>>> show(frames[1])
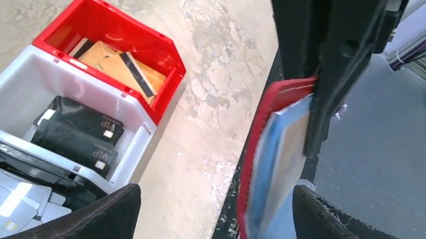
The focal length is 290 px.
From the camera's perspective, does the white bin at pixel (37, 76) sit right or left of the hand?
Left.
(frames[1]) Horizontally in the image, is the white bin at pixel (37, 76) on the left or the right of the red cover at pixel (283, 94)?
Left.
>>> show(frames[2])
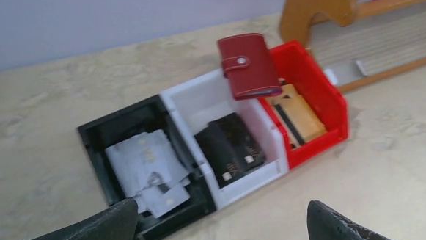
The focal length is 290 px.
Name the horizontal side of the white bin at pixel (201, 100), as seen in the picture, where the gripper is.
Right.
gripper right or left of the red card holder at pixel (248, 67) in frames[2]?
Left.
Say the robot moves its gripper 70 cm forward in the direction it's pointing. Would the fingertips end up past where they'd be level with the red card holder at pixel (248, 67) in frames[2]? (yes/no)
Yes.
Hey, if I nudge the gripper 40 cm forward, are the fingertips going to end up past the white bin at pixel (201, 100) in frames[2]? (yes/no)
Yes.
